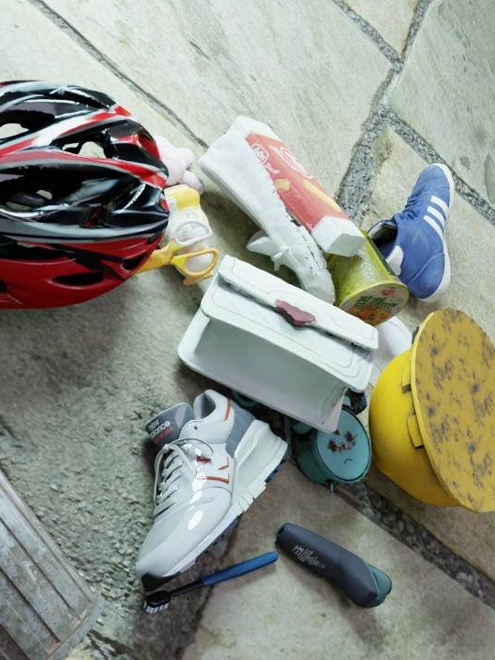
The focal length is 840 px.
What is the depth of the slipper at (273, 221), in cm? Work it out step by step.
Edges: (228, 129), (332, 304)
Real size across the line of sight: about 25.0 cm
Size in pixels = sqrt((332 - 228)^2 + (304 - 129)^2) = 204 px
Distance = focal length * real size / size in pixels = 840 * 25.0 / 204 = 102.9 cm
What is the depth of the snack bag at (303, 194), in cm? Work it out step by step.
Edges: (236, 119), (354, 255)
Real size across the line of sight: about 22.8 cm
Size in pixels = sqrt((354 - 236)^2 + (255 - 119)^2) = 180 px
Distance = focal length * real size / size in pixels = 840 * 22.8 / 180 = 106.4 cm
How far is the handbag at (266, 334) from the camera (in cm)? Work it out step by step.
Edges: (199, 305), (366, 388)
Real size across the line of sight: about 20.5 cm
Size in pixels = sqrt((366 - 199)^2 + (388 - 305)^2) = 186 px
Distance = focal length * real size / size in pixels = 840 * 20.5 / 186 = 92.6 cm
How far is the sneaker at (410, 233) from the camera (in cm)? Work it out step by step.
Edges: (430, 164), (426, 302)
Real size across the line of sight: about 20.0 cm
Size in pixels = sqrt((430 - 426)^2 + (302 - 164)^2) = 138 px
Distance = focal length * real size / size in pixels = 840 * 20.0 / 138 = 121.7 cm
